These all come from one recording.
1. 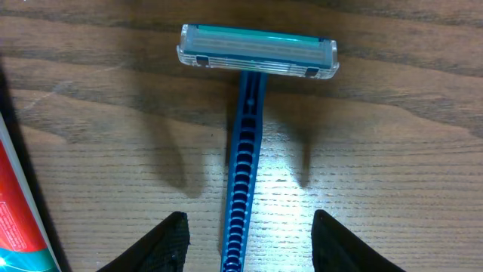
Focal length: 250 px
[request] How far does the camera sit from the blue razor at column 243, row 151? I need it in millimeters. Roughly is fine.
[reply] 89 millimeters.
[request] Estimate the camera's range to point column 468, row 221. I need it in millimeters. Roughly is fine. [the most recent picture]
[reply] 114 millimeters.
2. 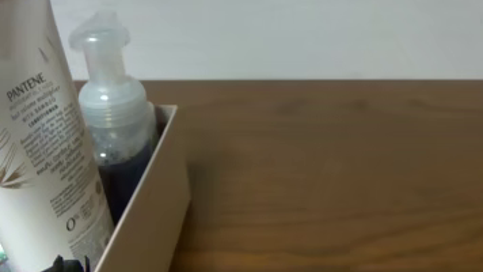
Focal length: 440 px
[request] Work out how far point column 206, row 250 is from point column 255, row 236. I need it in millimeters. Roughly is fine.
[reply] 40 millimeters.
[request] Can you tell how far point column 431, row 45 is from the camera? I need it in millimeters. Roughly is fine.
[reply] 558 millimeters.
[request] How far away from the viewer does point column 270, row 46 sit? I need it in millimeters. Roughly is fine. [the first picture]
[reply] 66 millimeters.
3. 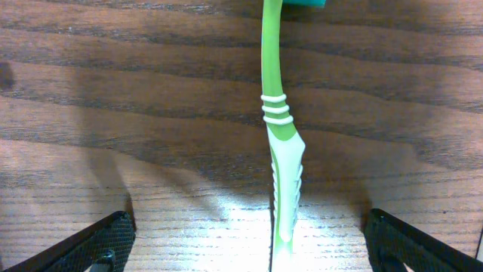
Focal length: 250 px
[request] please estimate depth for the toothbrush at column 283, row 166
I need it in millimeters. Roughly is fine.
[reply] 84 millimeters.
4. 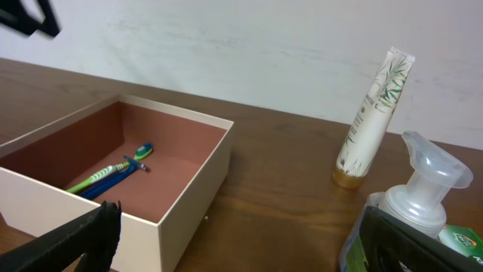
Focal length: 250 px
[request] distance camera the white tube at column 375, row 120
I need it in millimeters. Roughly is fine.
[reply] 320 millimeters.
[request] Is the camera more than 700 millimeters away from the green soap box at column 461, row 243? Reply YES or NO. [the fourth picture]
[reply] NO.
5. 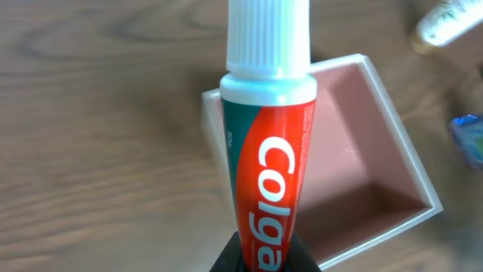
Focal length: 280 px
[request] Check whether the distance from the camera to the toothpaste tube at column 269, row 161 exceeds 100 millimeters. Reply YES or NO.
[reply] NO.
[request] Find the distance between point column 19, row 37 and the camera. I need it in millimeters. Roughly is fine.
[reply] 361 millimeters.
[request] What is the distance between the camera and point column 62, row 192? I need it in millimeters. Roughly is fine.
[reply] 318 millimeters.
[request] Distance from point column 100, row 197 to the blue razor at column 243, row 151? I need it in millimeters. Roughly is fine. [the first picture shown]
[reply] 70 millimeters.
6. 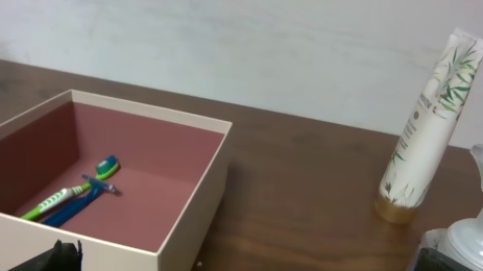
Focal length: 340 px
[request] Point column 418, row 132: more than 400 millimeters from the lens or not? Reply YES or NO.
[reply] NO.
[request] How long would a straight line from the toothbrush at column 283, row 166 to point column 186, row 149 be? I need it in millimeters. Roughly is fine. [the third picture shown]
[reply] 35 millimeters.
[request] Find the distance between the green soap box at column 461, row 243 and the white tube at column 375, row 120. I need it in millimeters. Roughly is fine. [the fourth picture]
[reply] 172 millimeters.
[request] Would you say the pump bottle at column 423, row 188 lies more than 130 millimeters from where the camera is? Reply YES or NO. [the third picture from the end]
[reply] YES.
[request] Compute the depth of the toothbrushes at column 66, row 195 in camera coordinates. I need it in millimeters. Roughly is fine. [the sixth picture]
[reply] 336 millimeters.
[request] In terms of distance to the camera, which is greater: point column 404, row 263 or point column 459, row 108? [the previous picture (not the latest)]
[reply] Point column 459, row 108.
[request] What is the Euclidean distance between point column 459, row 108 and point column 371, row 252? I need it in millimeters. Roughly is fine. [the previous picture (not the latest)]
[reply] 285 millimeters.
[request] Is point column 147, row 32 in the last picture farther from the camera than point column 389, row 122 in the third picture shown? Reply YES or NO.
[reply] YES.
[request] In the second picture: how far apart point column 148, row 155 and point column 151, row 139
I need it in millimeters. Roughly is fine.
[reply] 14 millimeters.
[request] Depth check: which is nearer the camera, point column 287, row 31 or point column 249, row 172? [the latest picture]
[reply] Point column 249, row 172.
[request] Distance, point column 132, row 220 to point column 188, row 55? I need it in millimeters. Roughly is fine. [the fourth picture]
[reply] 473 millimeters.
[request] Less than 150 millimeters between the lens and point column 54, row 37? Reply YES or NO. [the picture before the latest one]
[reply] NO.
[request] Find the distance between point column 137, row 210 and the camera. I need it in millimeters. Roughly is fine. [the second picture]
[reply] 261 millimeters.
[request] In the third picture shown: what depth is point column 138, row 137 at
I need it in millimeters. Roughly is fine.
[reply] 88 millimeters.
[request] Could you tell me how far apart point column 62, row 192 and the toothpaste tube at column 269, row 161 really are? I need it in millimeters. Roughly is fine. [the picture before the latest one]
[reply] 332 millimeters.
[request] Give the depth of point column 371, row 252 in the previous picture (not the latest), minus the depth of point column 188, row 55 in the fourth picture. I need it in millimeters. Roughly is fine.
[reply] -234 millimeters.
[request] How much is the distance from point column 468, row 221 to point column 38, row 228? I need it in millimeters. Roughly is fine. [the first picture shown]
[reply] 194 millimeters.
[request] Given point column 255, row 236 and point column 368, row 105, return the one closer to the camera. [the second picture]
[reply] Point column 255, row 236.
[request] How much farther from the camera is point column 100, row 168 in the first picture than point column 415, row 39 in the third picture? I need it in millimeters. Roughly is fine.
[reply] 23 millimeters.
